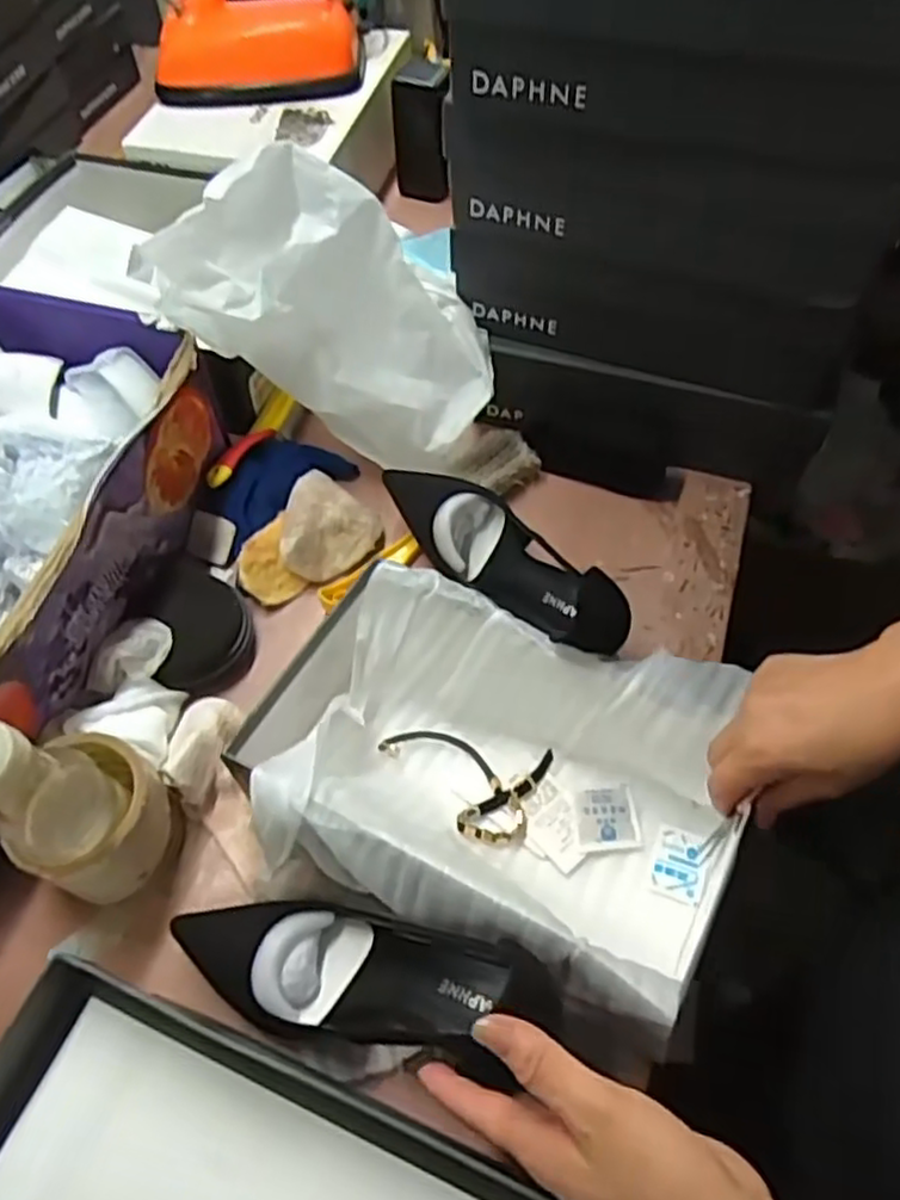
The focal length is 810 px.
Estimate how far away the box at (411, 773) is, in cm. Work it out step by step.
Edges: (243, 724), (723, 891)
Real size ≈ 32.9 cm
Size in pixels = √((723 − 243)² + (891 − 724)²) = 508 px
Distance from the camera = focal length × real size / size in pixels = 810 × 32.9 / 508 = 52.5 cm
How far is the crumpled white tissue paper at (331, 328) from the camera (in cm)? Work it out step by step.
Edges: (137, 245), (451, 463)
Real size ≈ 29.7 cm
Size in pixels = √((451 − 137)² + (463 − 245)²) = 382 px
Distance from the camera = focal length × real size / size in pixels = 810 × 29.7 / 382 = 63.0 cm
